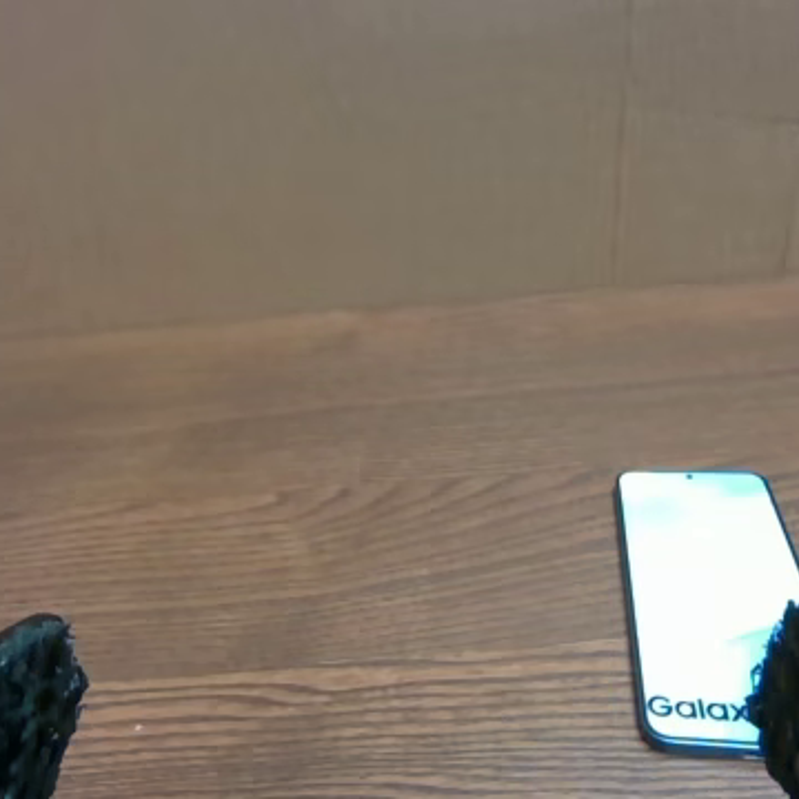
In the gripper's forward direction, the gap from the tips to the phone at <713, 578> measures 17.3 centimeters.
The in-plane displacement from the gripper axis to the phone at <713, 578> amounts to 12.1 centimeters right and 13.1 centimeters down.
